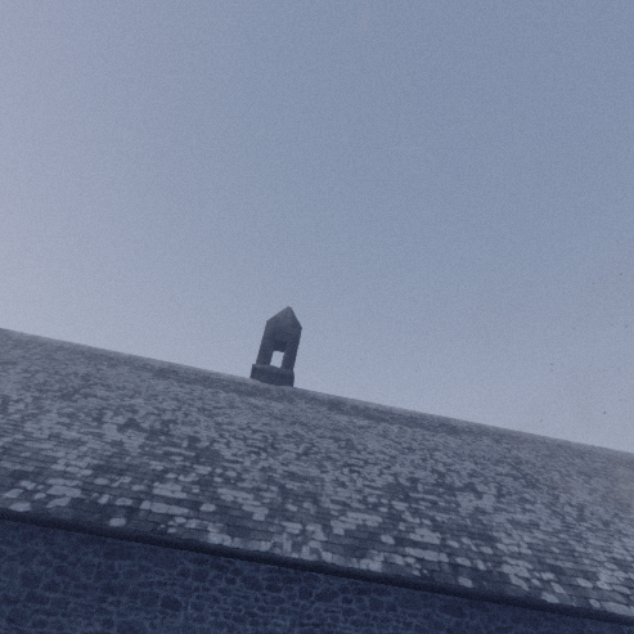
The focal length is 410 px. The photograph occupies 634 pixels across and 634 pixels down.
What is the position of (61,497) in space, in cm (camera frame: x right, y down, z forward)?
(-576, 412, 948)

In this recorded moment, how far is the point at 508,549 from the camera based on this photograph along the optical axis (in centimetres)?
1048

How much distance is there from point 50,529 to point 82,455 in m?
2.23

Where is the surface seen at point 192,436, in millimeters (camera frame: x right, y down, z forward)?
(-3845, 3787, 12891)

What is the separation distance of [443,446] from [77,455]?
1209cm

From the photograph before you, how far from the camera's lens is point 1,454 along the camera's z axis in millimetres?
10444

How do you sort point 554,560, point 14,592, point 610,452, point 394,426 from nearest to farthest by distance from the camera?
point 14,592 < point 554,560 < point 394,426 < point 610,452

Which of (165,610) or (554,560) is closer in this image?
(165,610)

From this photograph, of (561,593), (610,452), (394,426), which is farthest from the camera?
(610,452)

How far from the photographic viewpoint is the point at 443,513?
11.4 metres

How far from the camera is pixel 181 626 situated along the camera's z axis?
328 inches

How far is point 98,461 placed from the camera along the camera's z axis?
10859mm

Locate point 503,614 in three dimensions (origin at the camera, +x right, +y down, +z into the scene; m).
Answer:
(4.24, 6.77, 8.99)

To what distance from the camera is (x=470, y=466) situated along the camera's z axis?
47.3 feet

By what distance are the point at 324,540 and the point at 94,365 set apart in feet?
38.0

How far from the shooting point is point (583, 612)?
9000 millimetres

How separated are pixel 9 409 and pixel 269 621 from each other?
9488mm

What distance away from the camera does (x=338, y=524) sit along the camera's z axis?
33.7 ft

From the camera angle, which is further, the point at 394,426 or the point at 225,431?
the point at 394,426

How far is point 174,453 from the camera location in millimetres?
11840

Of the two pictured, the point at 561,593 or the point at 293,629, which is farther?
the point at 561,593

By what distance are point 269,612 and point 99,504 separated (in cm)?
448

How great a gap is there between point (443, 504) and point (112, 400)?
36.4ft
